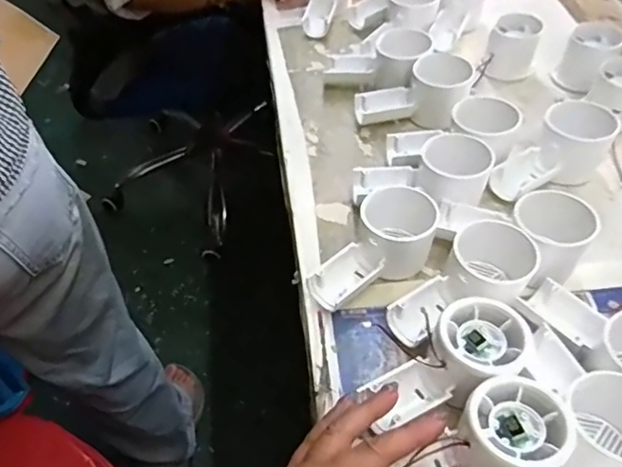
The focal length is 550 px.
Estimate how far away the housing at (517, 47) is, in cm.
61.1
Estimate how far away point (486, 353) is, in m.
0.354
